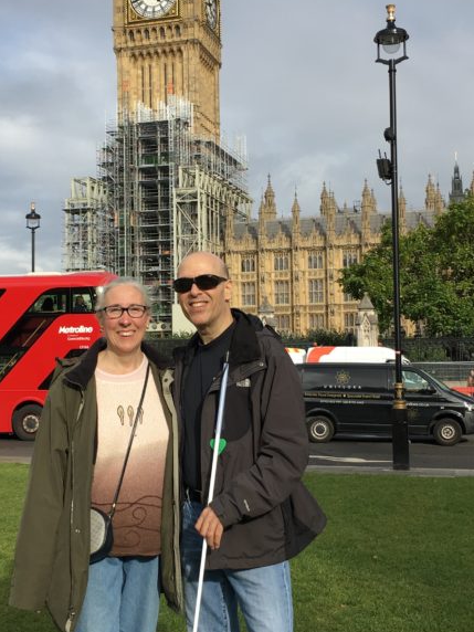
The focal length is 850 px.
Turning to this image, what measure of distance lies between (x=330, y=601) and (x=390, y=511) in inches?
157

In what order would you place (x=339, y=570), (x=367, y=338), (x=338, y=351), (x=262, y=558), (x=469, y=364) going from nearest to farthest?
1. (x=262, y=558)
2. (x=339, y=570)
3. (x=338, y=351)
4. (x=469, y=364)
5. (x=367, y=338)

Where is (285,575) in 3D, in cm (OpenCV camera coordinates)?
(19, 103, 335)

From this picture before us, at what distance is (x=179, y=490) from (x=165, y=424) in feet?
0.90

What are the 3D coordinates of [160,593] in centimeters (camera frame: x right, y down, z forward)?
(-34, 124, 376)

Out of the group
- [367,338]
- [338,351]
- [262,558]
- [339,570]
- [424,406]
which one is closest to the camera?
[262,558]

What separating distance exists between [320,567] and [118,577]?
4244 millimetres

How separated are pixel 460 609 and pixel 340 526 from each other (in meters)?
3.18

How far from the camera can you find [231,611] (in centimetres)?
346

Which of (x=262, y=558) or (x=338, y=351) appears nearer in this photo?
(x=262, y=558)

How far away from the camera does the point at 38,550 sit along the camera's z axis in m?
3.37

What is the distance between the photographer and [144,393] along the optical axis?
351cm

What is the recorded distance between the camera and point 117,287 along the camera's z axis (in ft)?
11.9

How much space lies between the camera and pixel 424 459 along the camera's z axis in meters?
16.9

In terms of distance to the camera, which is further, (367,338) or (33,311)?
(367,338)

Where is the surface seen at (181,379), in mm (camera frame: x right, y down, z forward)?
(-235, 270, 3575)

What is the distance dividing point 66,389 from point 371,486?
30.8ft

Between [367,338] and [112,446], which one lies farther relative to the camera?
[367,338]

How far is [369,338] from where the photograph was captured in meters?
40.3

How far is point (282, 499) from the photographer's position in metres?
3.24

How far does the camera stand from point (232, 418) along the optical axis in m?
3.37

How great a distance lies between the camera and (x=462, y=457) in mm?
17097

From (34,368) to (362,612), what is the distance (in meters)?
15.6
